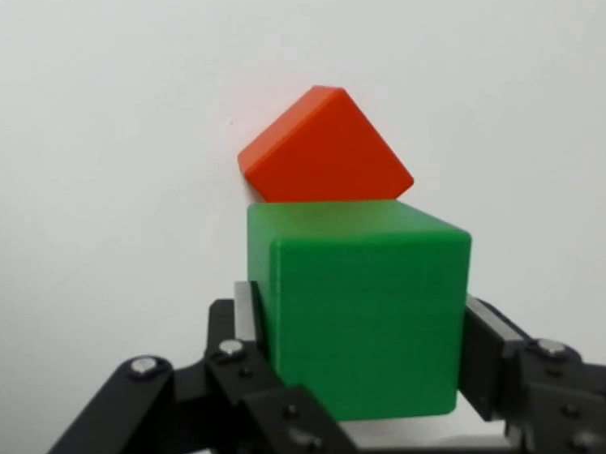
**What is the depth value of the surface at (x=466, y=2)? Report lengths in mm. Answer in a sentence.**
It's 265 mm away.

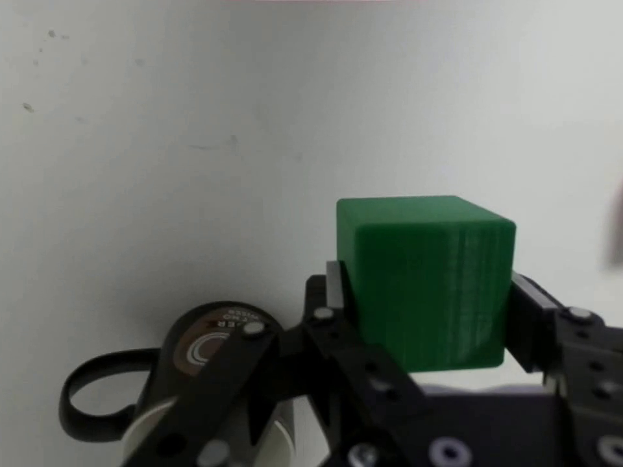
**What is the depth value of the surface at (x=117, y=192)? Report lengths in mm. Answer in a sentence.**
It's 266 mm away.

